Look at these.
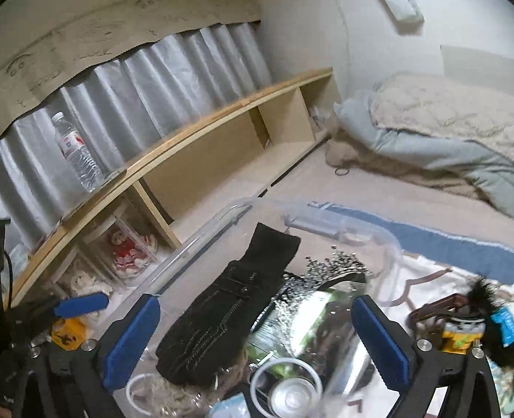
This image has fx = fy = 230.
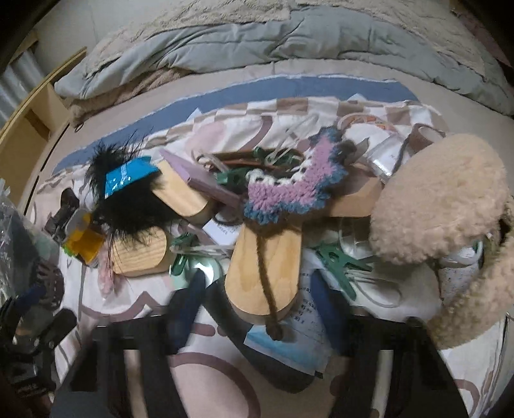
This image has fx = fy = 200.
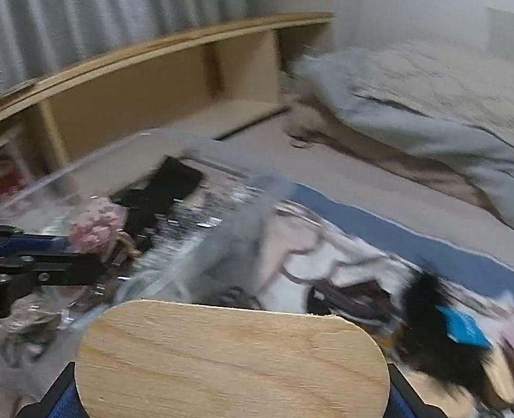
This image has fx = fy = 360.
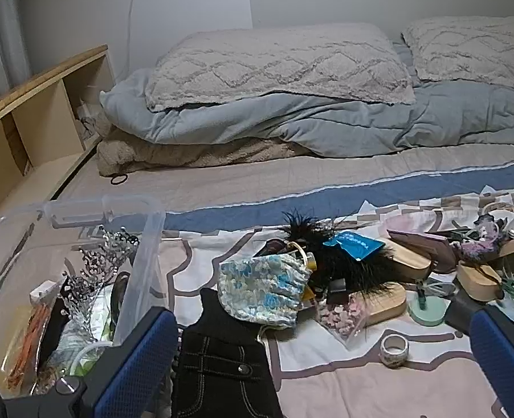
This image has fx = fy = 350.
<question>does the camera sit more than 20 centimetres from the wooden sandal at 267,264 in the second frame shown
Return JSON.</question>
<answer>{"value": false}</answer>
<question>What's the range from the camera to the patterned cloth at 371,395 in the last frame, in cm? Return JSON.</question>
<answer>{"value_cm": 35.7}</answer>
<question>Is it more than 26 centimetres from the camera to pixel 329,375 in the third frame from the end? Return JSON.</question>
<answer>{"value": false}</answer>
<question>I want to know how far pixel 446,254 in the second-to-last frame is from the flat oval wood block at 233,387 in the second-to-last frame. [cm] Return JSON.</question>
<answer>{"value_cm": 56.0}</answer>
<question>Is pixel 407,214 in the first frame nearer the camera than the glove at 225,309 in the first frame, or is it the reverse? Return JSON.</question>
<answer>{"value": "glove at 225,309 in the first frame"}</answer>
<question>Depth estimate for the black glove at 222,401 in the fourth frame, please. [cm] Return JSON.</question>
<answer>{"value_cm": 35.6}</answer>
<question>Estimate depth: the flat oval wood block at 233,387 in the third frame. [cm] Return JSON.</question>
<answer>{"value_cm": 8.6}</answer>
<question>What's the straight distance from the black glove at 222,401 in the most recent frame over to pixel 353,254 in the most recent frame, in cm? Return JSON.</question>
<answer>{"value_cm": 26.3}</answer>
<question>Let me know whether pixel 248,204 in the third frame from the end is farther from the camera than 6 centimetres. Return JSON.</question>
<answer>{"value": true}</answer>
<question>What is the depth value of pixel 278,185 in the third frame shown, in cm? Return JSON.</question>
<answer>{"value_cm": 39.6}</answer>
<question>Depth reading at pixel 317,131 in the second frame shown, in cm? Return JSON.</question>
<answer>{"value_cm": 21.0}</answer>
